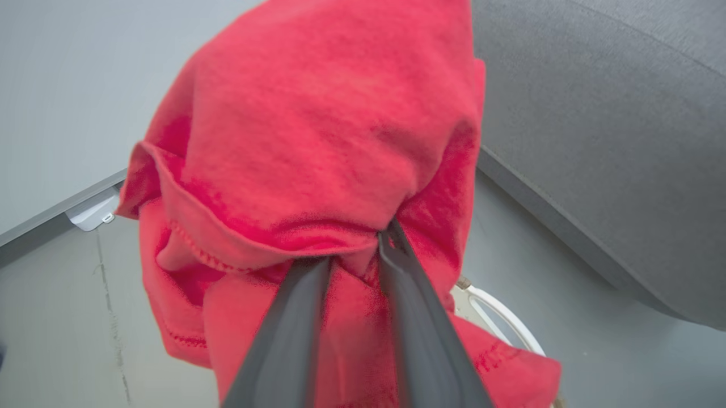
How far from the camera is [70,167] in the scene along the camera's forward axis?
0.449 metres

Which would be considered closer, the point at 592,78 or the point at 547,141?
the point at 592,78

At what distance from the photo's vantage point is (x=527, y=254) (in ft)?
1.587

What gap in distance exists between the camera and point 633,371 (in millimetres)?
381

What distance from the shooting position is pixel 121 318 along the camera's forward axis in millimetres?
434

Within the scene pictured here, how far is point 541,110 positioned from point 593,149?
75 millimetres

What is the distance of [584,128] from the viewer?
31.3 centimetres

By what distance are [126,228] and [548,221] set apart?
0.754 meters

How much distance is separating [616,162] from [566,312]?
26.0 centimetres

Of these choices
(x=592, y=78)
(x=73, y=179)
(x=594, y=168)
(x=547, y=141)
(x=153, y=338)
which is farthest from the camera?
(x=73, y=179)

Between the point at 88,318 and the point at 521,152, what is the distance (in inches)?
28.97

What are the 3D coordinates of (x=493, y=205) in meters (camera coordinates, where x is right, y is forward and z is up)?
(0.254, 0.539, -0.019)

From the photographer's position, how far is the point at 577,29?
0.290 metres

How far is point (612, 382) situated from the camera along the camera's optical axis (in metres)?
0.375

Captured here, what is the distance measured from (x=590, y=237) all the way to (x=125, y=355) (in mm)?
699

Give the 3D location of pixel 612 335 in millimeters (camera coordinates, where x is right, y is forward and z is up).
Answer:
(383, 407, -215)

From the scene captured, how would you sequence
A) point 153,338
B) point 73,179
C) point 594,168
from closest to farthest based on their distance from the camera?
point 594,168 → point 153,338 → point 73,179

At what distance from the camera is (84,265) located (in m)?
0.480

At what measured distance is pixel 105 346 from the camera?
0.411 m

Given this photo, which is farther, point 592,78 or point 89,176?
point 89,176

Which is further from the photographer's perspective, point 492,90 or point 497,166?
point 497,166

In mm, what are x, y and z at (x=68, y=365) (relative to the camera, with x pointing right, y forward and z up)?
(-457, 396, -264)

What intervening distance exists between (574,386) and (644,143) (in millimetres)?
340
